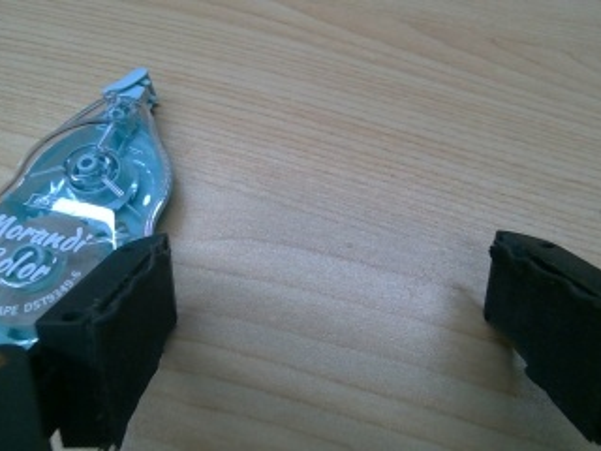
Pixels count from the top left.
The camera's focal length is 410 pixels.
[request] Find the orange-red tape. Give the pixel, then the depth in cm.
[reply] I can't answer that: there isn't an orange-red tape in the photo.
